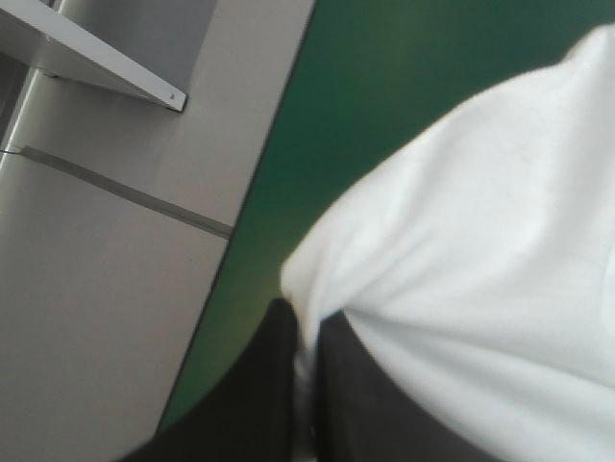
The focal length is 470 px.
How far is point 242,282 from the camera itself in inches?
10.99

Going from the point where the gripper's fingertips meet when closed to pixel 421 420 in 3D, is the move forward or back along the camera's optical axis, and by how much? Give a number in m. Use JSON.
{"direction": "back", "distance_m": 0.052}

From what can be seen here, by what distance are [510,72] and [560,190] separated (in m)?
0.087

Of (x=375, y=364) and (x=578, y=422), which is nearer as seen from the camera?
(x=375, y=364)

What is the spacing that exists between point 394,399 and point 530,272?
11.9 centimetres

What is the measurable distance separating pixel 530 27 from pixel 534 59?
17 mm

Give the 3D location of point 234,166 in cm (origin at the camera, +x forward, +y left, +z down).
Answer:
(33.3, 4.8, -2.9)

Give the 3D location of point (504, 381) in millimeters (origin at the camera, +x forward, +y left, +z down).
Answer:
(161, -67, 58)

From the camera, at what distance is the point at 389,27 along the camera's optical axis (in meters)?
0.273

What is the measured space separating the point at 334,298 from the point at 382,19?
0.207 meters

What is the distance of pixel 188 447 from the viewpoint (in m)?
0.061

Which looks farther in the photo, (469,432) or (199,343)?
(199,343)

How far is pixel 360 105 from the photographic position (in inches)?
10.69

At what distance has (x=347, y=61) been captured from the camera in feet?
0.917

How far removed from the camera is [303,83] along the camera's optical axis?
0.289 m

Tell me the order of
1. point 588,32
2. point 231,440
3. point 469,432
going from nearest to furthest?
point 231,440 < point 469,432 < point 588,32

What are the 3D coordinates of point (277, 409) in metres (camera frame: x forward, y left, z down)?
(0.071, 0.004, 0.030)

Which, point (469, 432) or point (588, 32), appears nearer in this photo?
point (469, 432)

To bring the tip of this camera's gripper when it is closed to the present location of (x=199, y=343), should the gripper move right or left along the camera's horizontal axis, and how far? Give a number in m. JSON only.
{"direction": "left", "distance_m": 0.063}

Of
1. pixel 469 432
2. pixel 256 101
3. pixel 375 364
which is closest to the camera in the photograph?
pixel 375 364

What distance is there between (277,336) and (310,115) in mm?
205

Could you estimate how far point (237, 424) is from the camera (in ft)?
0.219

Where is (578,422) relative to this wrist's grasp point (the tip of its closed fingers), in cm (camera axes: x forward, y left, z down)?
(4.5, -9.3, 4.2)

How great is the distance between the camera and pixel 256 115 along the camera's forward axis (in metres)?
0.333

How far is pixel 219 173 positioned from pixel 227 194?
0.016m

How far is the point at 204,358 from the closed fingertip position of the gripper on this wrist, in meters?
0.180

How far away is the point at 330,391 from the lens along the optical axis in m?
0.077
